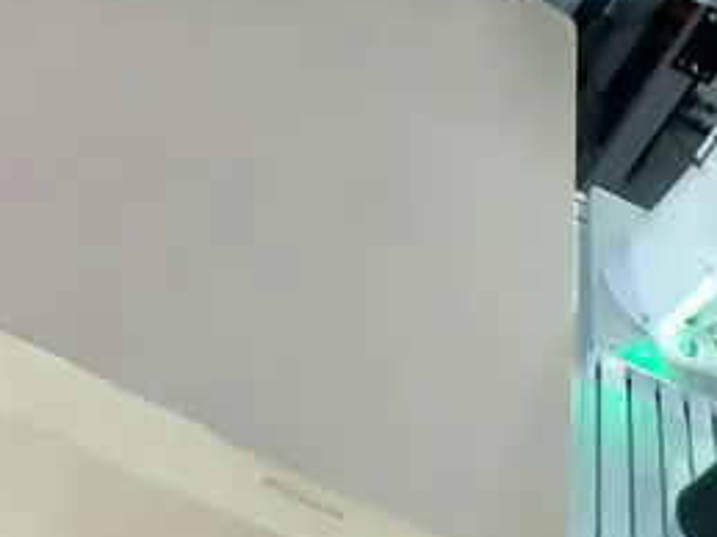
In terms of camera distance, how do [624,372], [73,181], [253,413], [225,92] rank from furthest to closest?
[624,372], [225,92], [73,181], [253,413]

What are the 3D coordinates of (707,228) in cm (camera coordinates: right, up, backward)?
(28.5, 3.7, -79.3)

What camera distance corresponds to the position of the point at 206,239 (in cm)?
54.4

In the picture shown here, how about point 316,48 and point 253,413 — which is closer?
point 253,413

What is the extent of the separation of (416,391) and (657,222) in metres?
0.415

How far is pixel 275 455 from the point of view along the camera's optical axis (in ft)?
1.479

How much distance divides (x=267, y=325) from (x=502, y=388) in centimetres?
12.9

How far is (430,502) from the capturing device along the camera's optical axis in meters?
0.456

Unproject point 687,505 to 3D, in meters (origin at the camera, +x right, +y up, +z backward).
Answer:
(0.242, -0.171, -0.696)

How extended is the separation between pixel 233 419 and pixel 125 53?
1.002 ft

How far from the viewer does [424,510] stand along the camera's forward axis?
452 mm

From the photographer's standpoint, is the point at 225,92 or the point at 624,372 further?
the point at 624,372

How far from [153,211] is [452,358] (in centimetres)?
18.2

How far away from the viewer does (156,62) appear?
65.5cm

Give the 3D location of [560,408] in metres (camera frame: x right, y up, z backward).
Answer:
(0.109, -0.074, -0.529)

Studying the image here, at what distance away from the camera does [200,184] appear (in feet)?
1.888

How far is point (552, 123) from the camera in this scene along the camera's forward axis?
0.759m

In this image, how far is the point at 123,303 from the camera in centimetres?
49.0

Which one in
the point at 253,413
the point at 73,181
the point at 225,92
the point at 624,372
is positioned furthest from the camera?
the point at 624,372

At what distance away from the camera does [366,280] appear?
1.825 feet

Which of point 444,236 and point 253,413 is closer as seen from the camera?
point 253,413

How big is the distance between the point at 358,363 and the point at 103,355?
129 millimetres

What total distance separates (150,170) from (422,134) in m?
0.202
